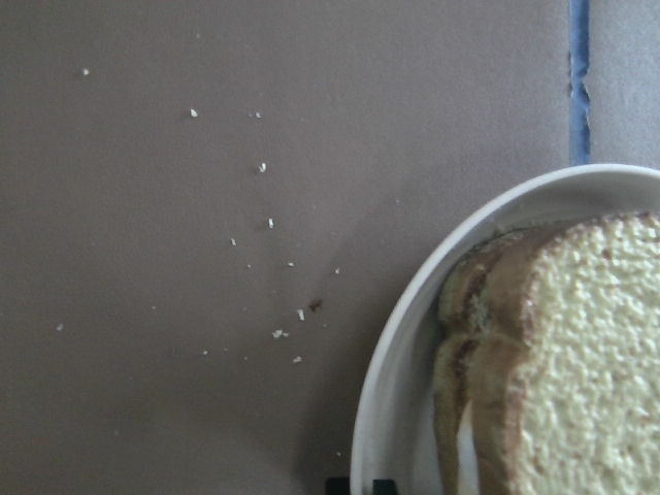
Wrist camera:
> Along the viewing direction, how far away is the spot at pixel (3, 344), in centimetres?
14.5 cm
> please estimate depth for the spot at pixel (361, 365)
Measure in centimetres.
17.2 cm
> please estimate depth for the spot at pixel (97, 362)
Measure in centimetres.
15.1 cm
